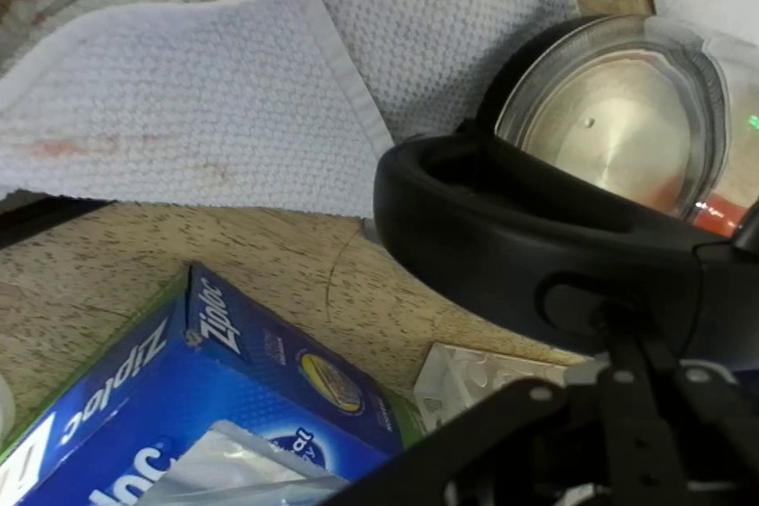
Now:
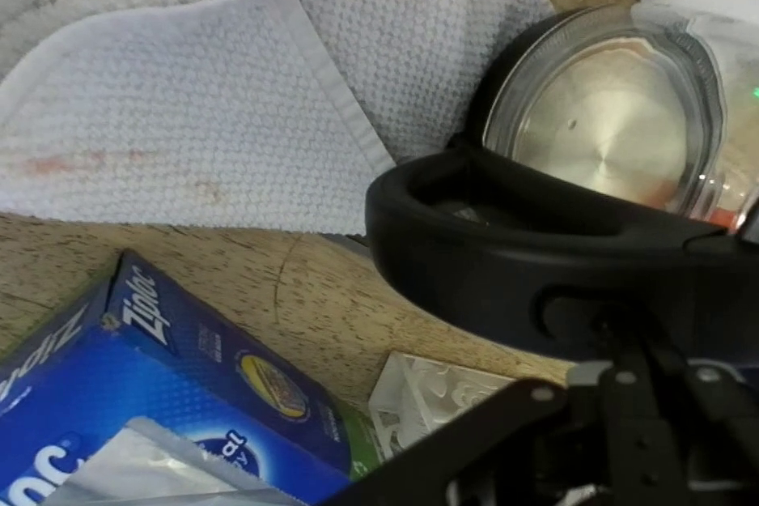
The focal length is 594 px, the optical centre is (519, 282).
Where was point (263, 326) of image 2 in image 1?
[316, 325]
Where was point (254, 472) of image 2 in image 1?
[321, 464]
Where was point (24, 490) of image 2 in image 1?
[126, 486]
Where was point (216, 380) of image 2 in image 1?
[284, 383]
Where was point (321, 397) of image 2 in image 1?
[372, 388]
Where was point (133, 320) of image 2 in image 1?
[209, 333]
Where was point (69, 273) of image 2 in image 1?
[143, 285]
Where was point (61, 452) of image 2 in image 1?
[156, 453]
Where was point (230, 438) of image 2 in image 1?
[299, 435]
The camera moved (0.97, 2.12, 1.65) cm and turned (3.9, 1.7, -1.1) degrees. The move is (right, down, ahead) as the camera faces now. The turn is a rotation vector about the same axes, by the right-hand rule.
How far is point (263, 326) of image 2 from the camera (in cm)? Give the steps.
Same point in image 1: (316, 325)
Lens distortion: small
Without the rotation = (316, 325) rotated by (-3.9, -1.7, 1.1) degrees = (293, 362)
Parallax in y = 362 - 326 = 36 px
Pixels from centre = 362 - 282 = 80 px
Depth = (focal length * move down - pixels from centre * move ahead) / parallax = (594 * 2.12 - 80 * 1.65) / 36 = (1259.28 - 132) / 36 = 1127.28 / 36 = 31.3 cm
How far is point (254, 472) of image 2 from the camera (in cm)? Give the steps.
Same point in image 1: (321, 464)
Lens distortion: small
Without the rotation = (321, 464) rotated by (-3.9, -1.7, 1.1) degrees = (292, 507)
Parallax in x = 292 - 254 = 38 px
Pixels from centre = 292 - 519 = -227 px
Depth = (focal length * move right - pixels from centre * move ahead) / parallax = (594 * 0.97 - (-227) * 1.65) / 38 = (576.18 - (-374.55)) / 38 = 950.73 / 38 = 25.0 cm
